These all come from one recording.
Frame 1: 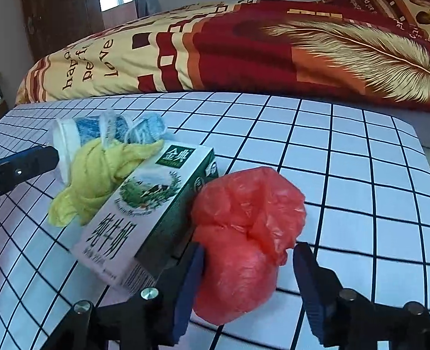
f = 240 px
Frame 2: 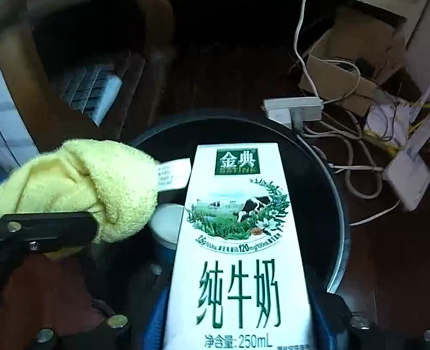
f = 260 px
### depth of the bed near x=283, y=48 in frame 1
roughly 31.1 cm

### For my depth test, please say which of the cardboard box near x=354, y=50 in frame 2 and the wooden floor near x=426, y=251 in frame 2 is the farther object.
the cardboard box

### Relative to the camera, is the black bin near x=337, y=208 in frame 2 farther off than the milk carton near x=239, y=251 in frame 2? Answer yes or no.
yes

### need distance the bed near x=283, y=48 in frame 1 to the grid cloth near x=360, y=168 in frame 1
roughly 22.0 cm

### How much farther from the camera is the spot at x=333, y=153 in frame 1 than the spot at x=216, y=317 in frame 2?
14.1 cm

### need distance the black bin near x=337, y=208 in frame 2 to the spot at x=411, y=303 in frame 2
roughly 37.1 cm

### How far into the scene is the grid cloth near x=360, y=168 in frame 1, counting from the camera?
roughly 19.9 cm

